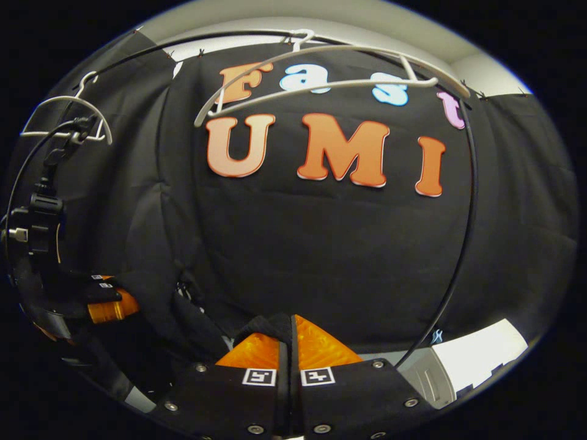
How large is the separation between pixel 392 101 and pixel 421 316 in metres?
1.296

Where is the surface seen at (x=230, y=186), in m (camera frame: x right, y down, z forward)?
(-0.273, -0.166, 0.808)

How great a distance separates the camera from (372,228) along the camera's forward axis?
2.531 ft

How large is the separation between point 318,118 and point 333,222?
497 millimetres

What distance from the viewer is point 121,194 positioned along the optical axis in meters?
0.694

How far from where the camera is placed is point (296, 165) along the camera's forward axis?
76.7cm

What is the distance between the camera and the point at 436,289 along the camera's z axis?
30.76 inches

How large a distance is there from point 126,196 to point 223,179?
0.528m

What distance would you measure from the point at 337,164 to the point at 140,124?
99.9 centimetres

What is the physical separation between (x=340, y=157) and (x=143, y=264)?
1064mm

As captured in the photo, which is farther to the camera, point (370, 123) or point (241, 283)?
point (241, 283)

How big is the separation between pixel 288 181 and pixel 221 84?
0.678m

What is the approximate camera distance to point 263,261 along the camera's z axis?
2.802 feet

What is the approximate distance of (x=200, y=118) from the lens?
27.6 centimetres

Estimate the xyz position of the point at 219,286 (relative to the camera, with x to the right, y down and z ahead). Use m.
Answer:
(-0.391, 0.402, 0.939)

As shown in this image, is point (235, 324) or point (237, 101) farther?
point (235, 324)

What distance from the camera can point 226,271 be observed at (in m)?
0.897

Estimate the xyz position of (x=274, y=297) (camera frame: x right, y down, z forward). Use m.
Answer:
(-0.091, 0.428, 0.885)

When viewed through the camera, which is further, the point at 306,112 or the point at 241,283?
the point at 241,283

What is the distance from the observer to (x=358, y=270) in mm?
804

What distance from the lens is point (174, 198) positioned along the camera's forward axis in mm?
791
